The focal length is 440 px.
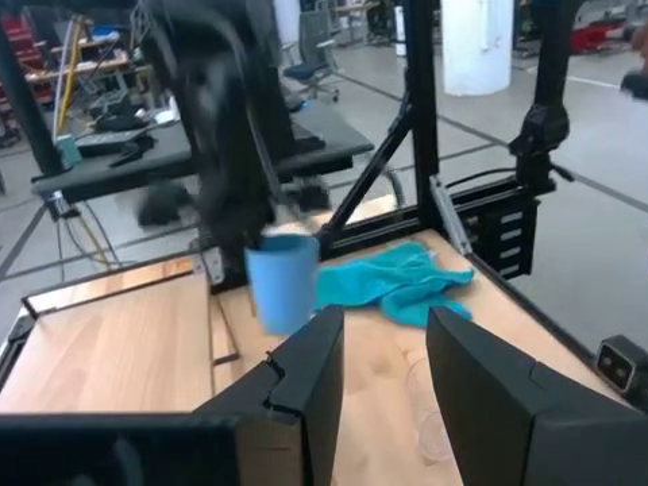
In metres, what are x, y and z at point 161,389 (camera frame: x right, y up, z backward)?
(-0.167, -0.151, -0.457)

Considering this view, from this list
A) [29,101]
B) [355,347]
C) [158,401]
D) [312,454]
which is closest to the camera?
[312,454]

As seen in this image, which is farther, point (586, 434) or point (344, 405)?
point (344, 405)

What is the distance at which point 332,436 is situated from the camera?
0.088 metres

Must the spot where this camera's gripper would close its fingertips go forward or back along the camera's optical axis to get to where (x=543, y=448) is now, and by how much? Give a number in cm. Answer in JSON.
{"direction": "back", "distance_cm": 5.6}

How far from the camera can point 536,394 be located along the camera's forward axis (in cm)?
6.1

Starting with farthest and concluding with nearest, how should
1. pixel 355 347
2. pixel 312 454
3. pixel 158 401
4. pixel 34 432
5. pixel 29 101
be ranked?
1. pixel 29 101
2. pixel 355 347
3. pixel 158 401
4. pixel 312 454
5. pixel 34 432

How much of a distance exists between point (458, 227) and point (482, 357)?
79.6 centimetres

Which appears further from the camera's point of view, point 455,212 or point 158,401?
point 455,212

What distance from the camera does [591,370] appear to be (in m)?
0.506

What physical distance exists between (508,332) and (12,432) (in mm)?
633

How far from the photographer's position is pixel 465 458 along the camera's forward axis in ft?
0.263

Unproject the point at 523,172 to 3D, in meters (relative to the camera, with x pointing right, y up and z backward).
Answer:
(0.443, 0.157, -0.947)

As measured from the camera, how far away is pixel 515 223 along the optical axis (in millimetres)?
979

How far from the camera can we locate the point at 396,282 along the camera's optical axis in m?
0.737

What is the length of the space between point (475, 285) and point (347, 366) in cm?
25.2

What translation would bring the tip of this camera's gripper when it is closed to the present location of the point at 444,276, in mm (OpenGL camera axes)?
(182, -34, -596)

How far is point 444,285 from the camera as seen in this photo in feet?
2.283

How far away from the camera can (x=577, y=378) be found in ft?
1.653

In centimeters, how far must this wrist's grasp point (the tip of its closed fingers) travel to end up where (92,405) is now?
45.4

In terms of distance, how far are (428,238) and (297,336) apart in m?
0.822

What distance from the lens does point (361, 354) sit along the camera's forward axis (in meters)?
0.638

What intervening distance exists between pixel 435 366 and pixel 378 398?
0.503 m

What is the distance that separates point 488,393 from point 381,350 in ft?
1.912

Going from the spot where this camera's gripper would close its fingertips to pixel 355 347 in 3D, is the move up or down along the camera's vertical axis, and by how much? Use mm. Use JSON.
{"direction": "down", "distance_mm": 136}

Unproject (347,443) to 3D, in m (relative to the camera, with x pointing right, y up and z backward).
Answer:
(0.029, -0.239, -0.515)
